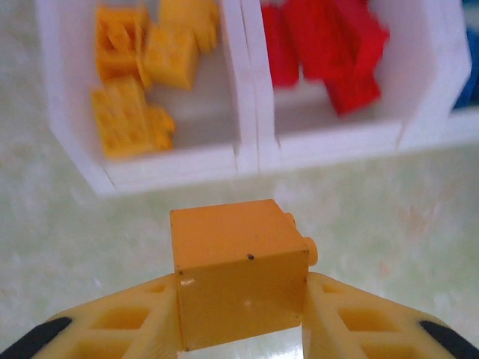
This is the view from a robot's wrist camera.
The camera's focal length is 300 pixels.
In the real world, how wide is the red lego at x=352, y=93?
Around 0.025 metres

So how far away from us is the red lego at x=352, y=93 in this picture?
Around 0.231 metres

